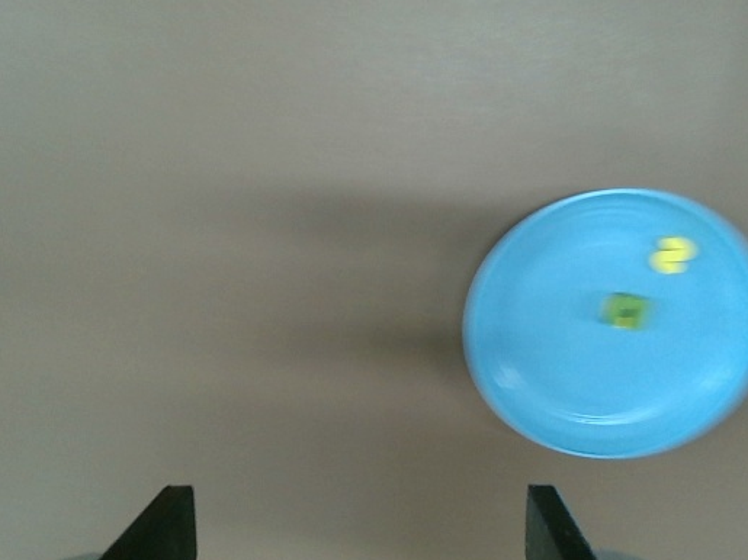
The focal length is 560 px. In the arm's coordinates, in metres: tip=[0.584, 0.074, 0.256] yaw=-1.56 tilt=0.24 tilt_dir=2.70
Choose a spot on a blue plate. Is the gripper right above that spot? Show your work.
Blue plate: at (620, 314)
Where the gripper would land: (421, 264)
Gap right in the picture ≈ 0.142 m
Gap up in the picture ≈ -0.034 m
Picture right, in the arm's axes = (cos(yaw), sin(yaw)) = (cos(-1.56), sin(-1.56)) = (0.011, -1.000)
Picture up, in the arm's axes = (-sin(yaw), cos(yaw)) = (1.000, 0.011)
Move = gap right × picture right + gap up × picture up = 0.142 × (0.011, -1.000) + (-0.034) × (1.000, 0.011) = (-0.032, -0.142) m
New position = tip + move = (0.584, 0.074) + (-0.032, -0.142) = (0.552, -0.068) m
Distance to move = √((-0.032)² + (-0.142)²) = 0.146 m
Lined up (within 0.02 m)? 0.146 ≥ 0.02, so no
